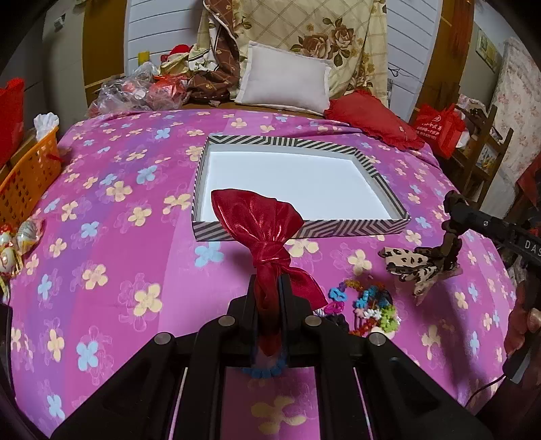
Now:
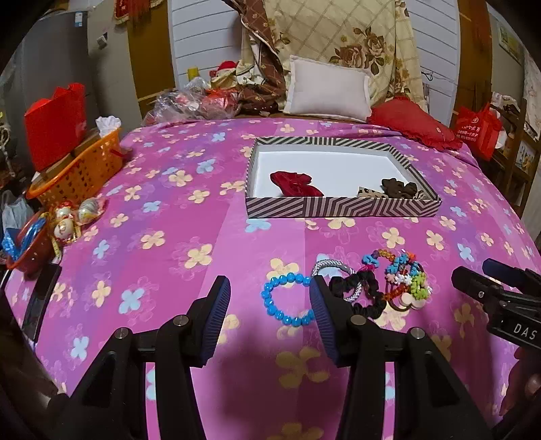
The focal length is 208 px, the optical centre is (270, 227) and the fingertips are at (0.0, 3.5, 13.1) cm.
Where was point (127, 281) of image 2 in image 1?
[79, 331]
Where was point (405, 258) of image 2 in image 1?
[374, 290]
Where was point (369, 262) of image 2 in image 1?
[336, 298]
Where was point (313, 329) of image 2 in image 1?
[284, 377]
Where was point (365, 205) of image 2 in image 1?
[329, 227]
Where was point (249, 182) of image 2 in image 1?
[196, 200]
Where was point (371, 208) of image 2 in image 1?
[335, 229]
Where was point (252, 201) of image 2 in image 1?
[200, 225]
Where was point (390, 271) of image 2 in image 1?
[359, 306]
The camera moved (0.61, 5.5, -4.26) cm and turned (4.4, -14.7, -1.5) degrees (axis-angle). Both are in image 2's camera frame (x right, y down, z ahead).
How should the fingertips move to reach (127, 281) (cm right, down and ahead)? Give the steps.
In image 1: (79, 331)
Lens distortion: too large to triangulate
Depth by eye ≈ 22.1 cm
Right of the camera ≈ -18.9 cm
Down from the camera ≈ 7.2 cm
From the fingertips = (right, down, depth) - fingertips = (-18.9, 7.2, 22.1) - (0.0, 3.5, 13.1) = (-18.9, 3.7, 9.0) cm
If I closed now, would that point be between the fingertips? no
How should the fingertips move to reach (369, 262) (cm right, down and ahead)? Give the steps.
In image 1: (336, 298)
Lens distortion: small
Without the rotation = (336, 298) rotated by (-4.4, 14.7, 1.5) degrees = (403, 330)
Disparity in y = 330 - 262 = 68 px
Pixels from centre = 330 - 227 = 103 px
Depth = (focal length * move down - pixels from centre * move ahead) / disparity = (208 * 5.5 - 103 * (-4.26)) / 68 = (1144 - (-438.78)) / 68 = 1582.78 / 68 = 23.3 cm
Right of the camera ≈ 12.2 cm
Down from the camera ≈ 4.3 cm
From the fingertips = (right, down, depth) - fingertips = (12.2, 4.3, 23.3) - (0.0, 3.5, 13.1) = (12.2, 0.8, 10.2) cm
If I closed now, would that point be between the fingertips? no
